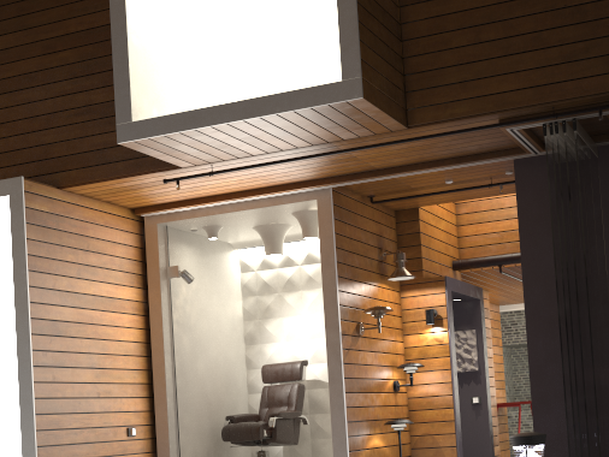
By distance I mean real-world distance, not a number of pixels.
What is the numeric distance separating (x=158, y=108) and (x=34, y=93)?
180 cm

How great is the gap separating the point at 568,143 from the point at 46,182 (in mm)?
4564

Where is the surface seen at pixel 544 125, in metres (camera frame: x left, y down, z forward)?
(-1.80, -0.77, 8.06)

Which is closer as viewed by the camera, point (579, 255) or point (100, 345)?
point (579, 255)

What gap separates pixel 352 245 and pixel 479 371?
9.41ft

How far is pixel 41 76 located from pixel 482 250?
5337 millimetres

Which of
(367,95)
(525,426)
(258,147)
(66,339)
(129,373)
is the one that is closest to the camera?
(367,95)

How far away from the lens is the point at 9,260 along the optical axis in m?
9.13

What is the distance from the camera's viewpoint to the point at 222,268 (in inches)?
461

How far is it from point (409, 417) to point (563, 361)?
3.53 meters

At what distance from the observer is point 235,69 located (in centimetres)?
993

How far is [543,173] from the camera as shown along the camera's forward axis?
9222mm

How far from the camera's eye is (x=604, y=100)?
783 centimetres

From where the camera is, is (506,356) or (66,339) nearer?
(66,339)

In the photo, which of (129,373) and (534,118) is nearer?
(534,118)

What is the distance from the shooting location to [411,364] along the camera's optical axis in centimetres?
1063

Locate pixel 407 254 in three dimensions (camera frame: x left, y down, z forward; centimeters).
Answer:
(-109, 27, 1133)

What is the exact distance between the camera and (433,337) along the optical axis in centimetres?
1107

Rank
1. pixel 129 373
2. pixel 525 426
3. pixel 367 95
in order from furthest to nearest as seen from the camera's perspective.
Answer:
pixel 525 426, pixel 129 373, pixel 367 95

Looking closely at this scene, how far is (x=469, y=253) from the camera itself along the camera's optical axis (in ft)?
41.0

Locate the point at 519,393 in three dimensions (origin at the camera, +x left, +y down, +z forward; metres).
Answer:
(-3.96, 3.03, 19.32)

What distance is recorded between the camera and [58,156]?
31.8ft

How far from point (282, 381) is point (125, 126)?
3961mm
